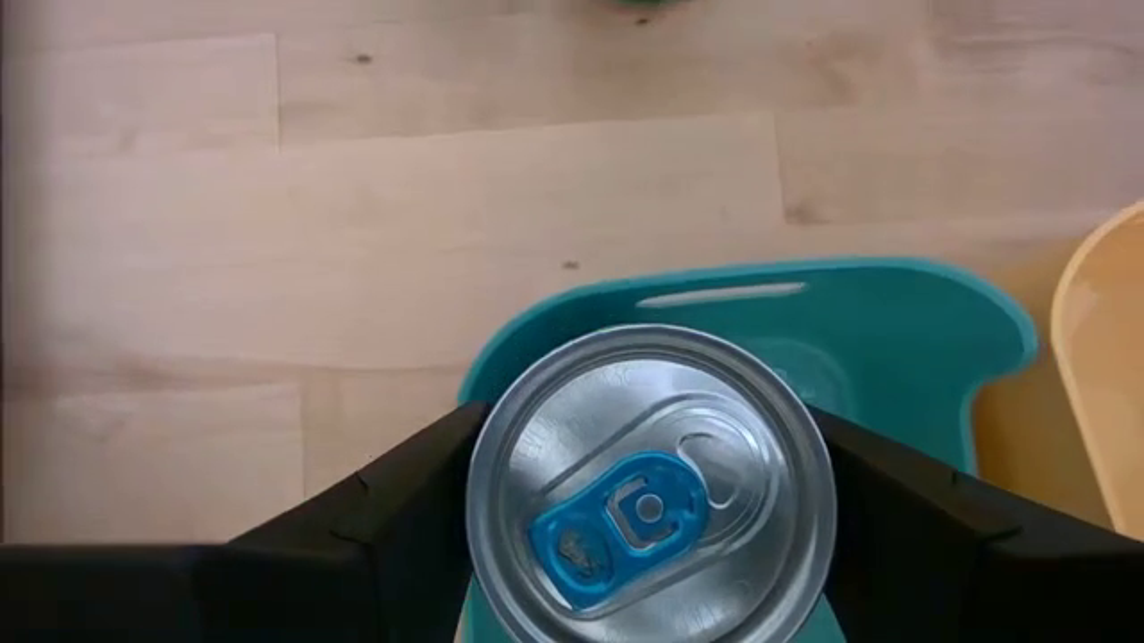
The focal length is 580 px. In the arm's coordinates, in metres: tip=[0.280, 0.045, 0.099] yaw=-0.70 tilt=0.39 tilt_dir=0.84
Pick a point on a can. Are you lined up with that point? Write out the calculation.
Can: pixel (649, 484)
Where the gripper would land: (630, 427)
Gap right in the image ≈ 0.000 m
Gap up in the image ≈ -0.004 m
Image right, in the arm's axes = (cos(yaw), sin(yaw)) = (cos(-0.70), sin(-0.70)) = (0.765, -0.644)
Image up, in the arm's axes = (-sin(yaw), cos(yaw)) = (0.644, 0.765)
Move = gap right × image right + gap up × image up = 0.000 × (0.765, -0.644) + (-0.004) × (0.644, 0.765) = (-0.003, -0.003) m
Goal = tip + move = (0.280, 0.045) + (-0.003, -0.003) = (0.277, 0.042) m
Length of the move = √((-0.003)² + (-0.003)²) = 0.004 m
Lined up (within 0.02 m)? 0.004 < 0.02, so yes
